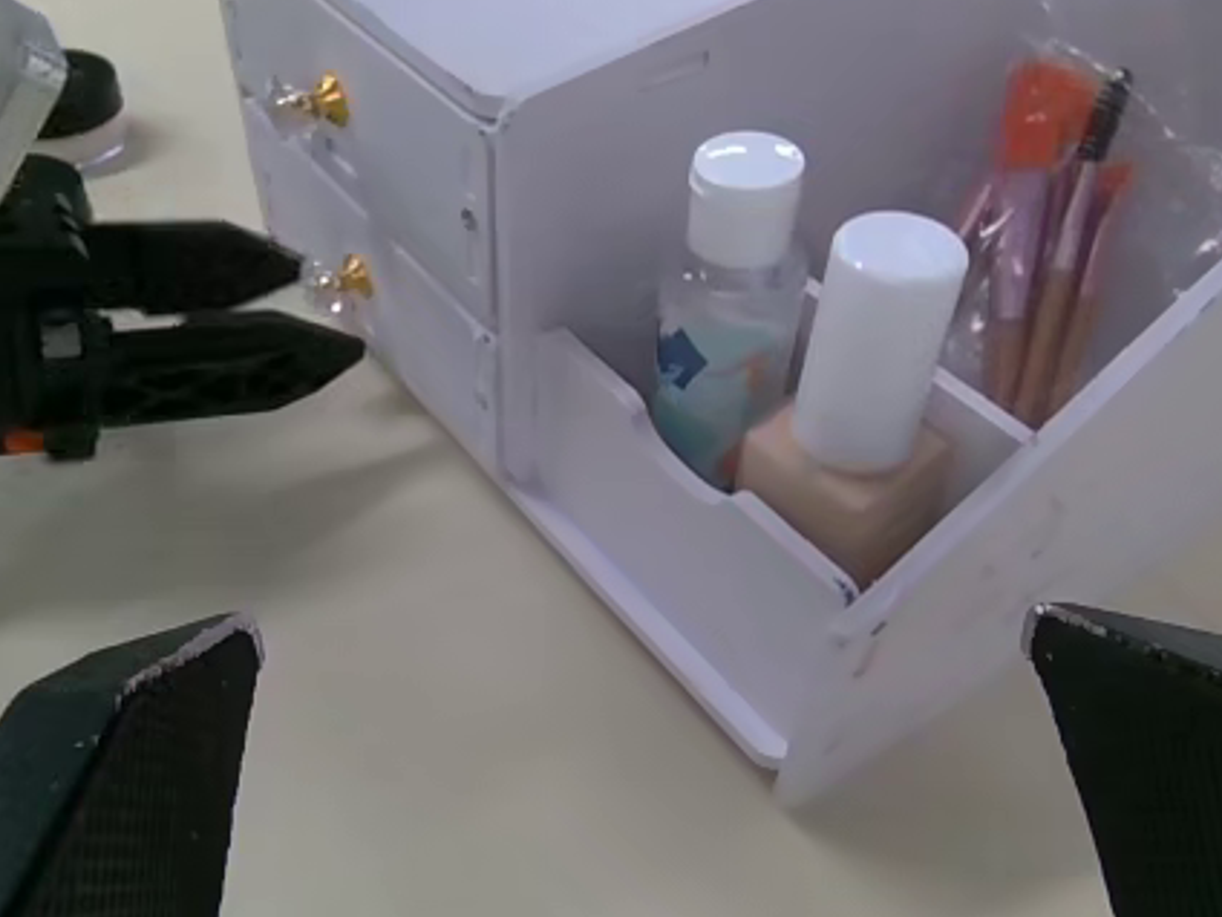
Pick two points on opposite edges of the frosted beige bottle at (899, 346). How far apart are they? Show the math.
Actual size ≈ 6.8 cm
Edges: (812, 543), (950, 232)
Apparent size = √((950 − 812)² + (543 − 232)²) = 340 px
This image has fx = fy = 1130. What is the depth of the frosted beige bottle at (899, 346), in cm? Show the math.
Depth = focal length × actual size ÷ apparent size = 1130 × 6.8 ÷ 340 = 22.6 cm
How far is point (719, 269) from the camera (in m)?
0.24
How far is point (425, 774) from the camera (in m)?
0.27
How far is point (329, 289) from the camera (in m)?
0.35
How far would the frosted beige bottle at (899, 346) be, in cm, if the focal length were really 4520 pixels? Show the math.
Depth = focal length × actual size ÷ apparent size = 4520 × 6.8 ÷ 340 = 90.4 cm
